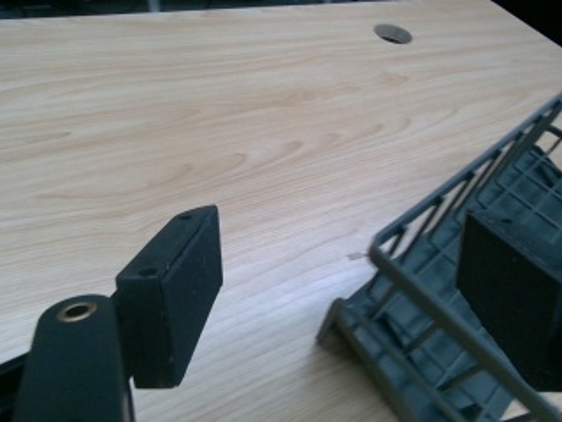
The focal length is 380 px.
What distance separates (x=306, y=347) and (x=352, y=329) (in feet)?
0.15

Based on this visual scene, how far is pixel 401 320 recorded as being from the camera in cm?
19.0

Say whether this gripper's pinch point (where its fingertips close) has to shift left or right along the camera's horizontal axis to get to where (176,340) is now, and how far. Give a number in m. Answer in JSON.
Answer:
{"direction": "left", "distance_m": 0.036}

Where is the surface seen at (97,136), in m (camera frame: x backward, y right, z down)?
(-0.299, -0.139, -0.057)

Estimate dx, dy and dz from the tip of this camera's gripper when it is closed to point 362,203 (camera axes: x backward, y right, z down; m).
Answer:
(-0.175, 0.046, -0.014)

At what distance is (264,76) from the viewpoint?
0.38 meters

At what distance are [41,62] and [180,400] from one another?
31.6 cm

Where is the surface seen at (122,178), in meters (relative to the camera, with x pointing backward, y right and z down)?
(-0.276, -0.112, -0.023)

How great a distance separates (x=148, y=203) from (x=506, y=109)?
1.216 feet

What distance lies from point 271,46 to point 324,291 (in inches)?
11.36

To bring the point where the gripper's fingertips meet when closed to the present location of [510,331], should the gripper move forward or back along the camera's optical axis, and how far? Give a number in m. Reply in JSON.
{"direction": "back", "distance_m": 0.041}

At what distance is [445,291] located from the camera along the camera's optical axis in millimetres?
208

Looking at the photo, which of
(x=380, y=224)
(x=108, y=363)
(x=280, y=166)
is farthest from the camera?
(x=280, y=166)

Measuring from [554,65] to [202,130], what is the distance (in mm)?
467

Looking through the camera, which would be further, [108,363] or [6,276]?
[6,276]

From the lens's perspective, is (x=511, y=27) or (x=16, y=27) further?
(x=511, y=27)

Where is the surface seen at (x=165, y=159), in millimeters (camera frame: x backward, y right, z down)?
(-292, -86, -39)

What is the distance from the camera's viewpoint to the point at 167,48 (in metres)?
0.39

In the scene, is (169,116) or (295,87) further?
(295,87)

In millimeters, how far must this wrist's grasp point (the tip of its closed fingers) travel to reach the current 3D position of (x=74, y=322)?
71

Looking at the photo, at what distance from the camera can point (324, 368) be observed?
8.25 inches

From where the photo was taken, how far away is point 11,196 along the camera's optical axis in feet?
0.84

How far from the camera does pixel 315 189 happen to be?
29.1cm

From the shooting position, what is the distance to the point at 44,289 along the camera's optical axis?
0.22 meters

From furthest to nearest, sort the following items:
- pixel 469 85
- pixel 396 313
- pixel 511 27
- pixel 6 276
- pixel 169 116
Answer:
pixel 511 27 > pixel 469 85 > pixel 169 116 > pixel 6 276 > pixel 396 313

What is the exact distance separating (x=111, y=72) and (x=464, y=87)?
1.186 feet

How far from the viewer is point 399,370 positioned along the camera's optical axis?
6.94 inches
